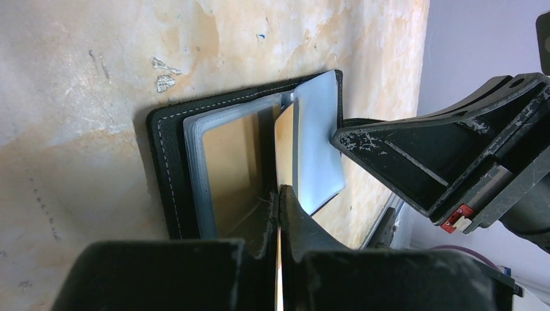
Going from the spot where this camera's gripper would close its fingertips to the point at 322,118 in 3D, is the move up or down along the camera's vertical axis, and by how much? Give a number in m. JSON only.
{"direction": "up", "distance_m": 0.044}

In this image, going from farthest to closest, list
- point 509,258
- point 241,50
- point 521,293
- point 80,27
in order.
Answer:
point 509,258 → point 521,293 → point 241,50 → point 80,27

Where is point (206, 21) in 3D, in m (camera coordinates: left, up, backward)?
(0.029, 0.054, -0.111)

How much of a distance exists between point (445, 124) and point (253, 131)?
4.75 inches

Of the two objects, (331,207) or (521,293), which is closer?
(331,207)

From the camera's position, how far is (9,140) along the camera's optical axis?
0.232 ft

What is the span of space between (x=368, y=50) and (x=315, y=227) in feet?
0.704

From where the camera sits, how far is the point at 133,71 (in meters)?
0.092

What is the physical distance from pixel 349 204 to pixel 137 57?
0.822 ft

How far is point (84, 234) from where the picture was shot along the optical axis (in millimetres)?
89

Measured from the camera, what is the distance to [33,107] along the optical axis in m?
0.073

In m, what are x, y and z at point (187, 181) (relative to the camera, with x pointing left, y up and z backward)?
(0.037, -0.011, -0.113)

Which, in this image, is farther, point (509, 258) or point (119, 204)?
point (509, 258)

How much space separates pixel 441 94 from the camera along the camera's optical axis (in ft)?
1.682

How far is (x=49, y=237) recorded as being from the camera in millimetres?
82

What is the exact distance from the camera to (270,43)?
145 millimetres

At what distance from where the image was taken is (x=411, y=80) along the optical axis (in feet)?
1.349

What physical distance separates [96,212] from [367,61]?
242 mm

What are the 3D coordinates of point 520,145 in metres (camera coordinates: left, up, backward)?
(-0.137, 0.006, -0.158)

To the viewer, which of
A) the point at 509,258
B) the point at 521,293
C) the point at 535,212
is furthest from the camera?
the point at 509,258

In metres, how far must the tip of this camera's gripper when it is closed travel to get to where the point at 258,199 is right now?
0.014

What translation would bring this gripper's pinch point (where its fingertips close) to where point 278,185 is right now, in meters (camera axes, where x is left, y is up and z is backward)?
(0.001, 0.003, -0.002)

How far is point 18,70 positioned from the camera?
0.228 ft

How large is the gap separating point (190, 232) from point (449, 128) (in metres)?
0.161

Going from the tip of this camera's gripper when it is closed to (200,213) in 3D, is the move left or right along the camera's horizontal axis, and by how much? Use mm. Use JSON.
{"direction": "left", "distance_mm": 34}

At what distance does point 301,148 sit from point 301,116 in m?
0.020

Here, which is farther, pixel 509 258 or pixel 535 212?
pixel 509 258
